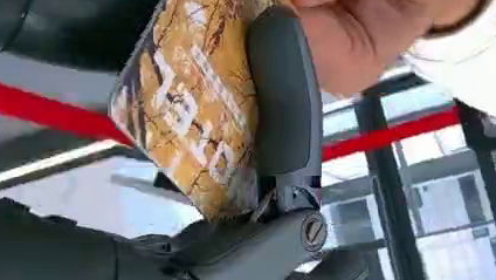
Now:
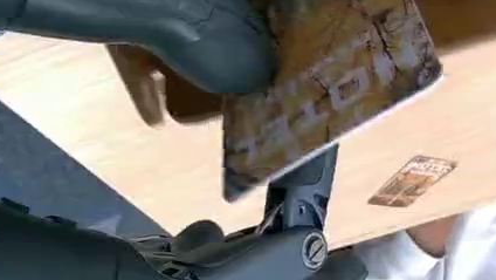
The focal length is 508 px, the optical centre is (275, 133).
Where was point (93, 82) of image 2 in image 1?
out of view
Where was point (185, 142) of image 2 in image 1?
out of view
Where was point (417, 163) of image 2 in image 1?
out of view
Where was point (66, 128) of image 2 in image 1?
out of view
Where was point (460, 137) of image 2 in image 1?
out of view
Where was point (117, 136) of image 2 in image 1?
out of view
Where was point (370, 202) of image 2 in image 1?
out of view
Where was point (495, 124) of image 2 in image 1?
out of view
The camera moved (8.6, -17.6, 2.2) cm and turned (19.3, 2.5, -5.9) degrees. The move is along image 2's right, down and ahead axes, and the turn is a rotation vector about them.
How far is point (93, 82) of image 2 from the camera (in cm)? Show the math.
Match in image 1: out of view, so can't triangulate
Estimated depth ≈ 31.9 cm
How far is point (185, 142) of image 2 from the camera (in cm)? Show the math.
Match in image 1: out of view, so can't triangulate
Estimated depth ≈ 38.4 cm
